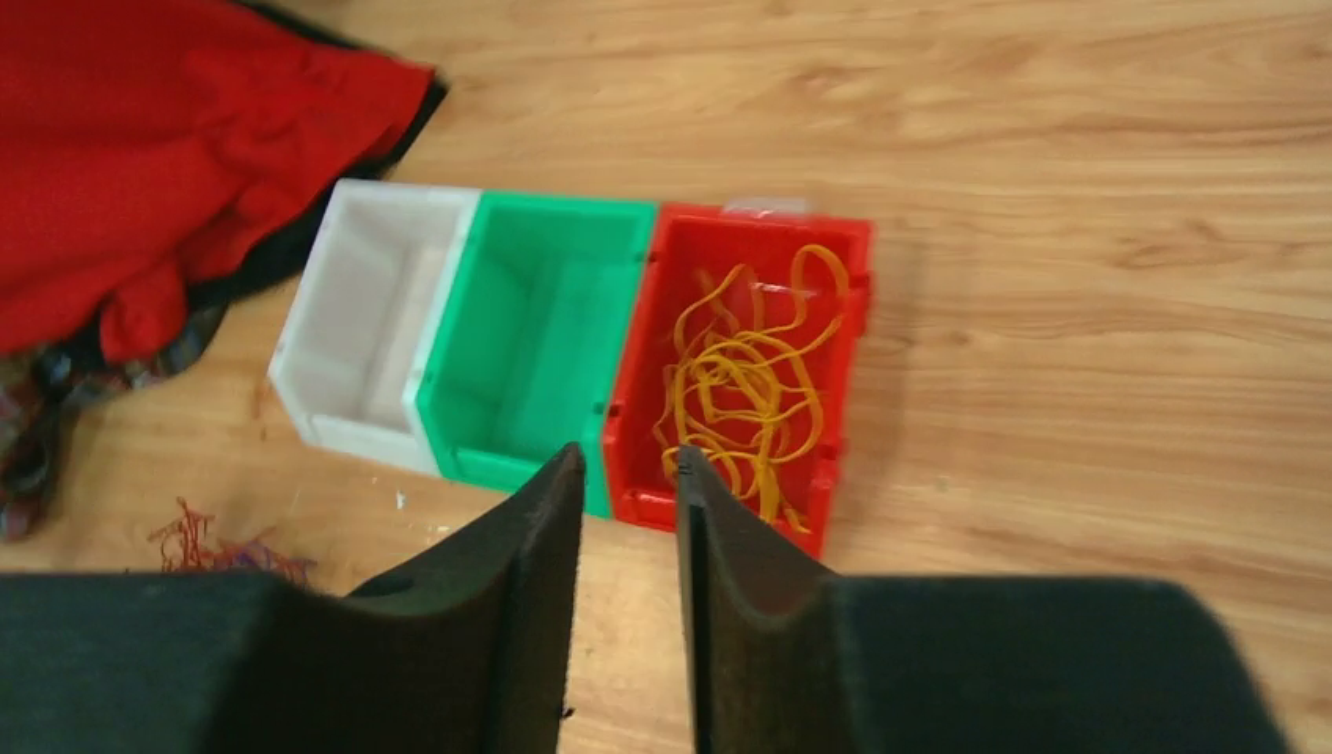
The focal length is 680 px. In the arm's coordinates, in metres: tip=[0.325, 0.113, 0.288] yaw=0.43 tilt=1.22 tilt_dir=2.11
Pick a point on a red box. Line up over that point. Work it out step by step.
Red box: pixel (636, 393)
Where the gripper would land: (783, 553)
Offset right in the image: about -0.066 m
Offset up in the image: about 0.080 m
Image right, in the arm's axes = (cos(yaw), sin(yaw)) = (cos(0.43), sin(0.43)) = (0.909, 0.417)
Image up, in the arm's axes = (-sin(yaw), cos(yaw)) = (-0.417, 0.909)
Move = offset right * image right + offset up * image up = -0.066 * (0.909, 0.417) + 0.080 * (-0.417, 0.909) = (-0.093, 0.045) m
Target = tip + move = (0.325, 0.113) + (-0.093, 0.045) = (0.232, 0.158) m
Distance to move = sqrt((-0.093)^2 + 0.045^2) = 0.103 m
Lined up before the move (within 0.02 m)? 0.103 >= 0.02, so no
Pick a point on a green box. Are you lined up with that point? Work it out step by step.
Green box: pixel (534, 362)
Where the gripper would land: (783, 553)
Offset right in the image: about -0.162 m
Offset up in the image: about 0.131 m
Image right, in the arm's axes = (cos(yaw), sin(yaw)) = (cos(0.43), sin(0.43)) = (0.909, 0.417)
Image up, in the arm's axes = (-sin(yaw), cos(yaw)) = (-0.417, 0.909)
Move = offset right * image right + offset up * image up = -0.162 * (0.909, 0.417) + 0.131 * (-0.417, 0.909) = (-0.202, 0.052) m
Target = tip + move = (0.325, 0.113) + (-0.202, 0.052) = (0.123, 0.165) m
Distance to move = sqrt((-0.202)^2 + 0.052^2) = 0.209 m
Lined up (within 0.02 m)? 0.209 >= 0.02, so no
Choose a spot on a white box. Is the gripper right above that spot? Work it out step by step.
White box: pixel (362, 346)
Where the gripper would land: (783, 553)
Offset right in the image: about -0.298 m
Offset up in the image: about 0.151 m
Image right, in the arm's axes = (cos(yaw), sin(yaw)) = (cos(0.43), sin(0.43)) = (0.909, 0.417)
Image up, in the arm's axes = (-sin(yaw), cos(yaw)) = (-0.417, 0.909)
Move = offset right * image right + offset up * image up = -0.298 * (0.909, 0.417) + 0.151 * (-0.417, 0.909) = (-0.334, 0.013) m
Target = tip + move = (0.325, 0.113) + (-0.334, 0.013) = (-0.009, 0.126) m
Distance to move = sqrt((-0.334)^2 + 0.013^2) = 0.334 m
Lined up (within 0.02 m)? 0.334 >= 0.02, so no
